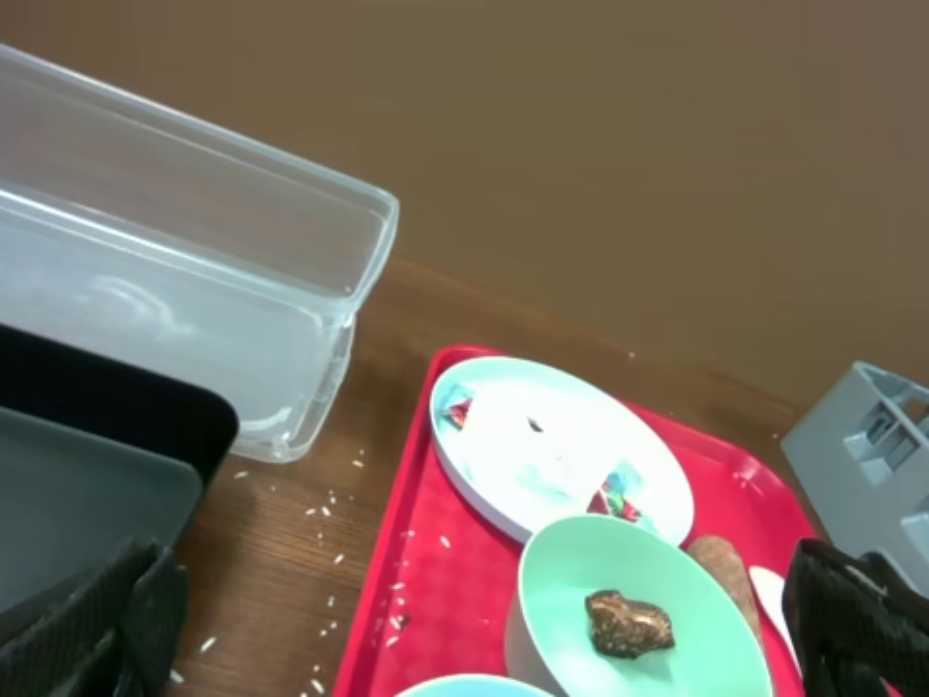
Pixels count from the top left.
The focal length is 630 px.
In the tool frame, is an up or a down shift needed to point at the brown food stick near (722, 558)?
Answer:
Down.
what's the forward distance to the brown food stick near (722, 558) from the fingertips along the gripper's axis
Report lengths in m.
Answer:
0.20 m.
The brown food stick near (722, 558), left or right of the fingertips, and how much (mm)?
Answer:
Right 137 mm.
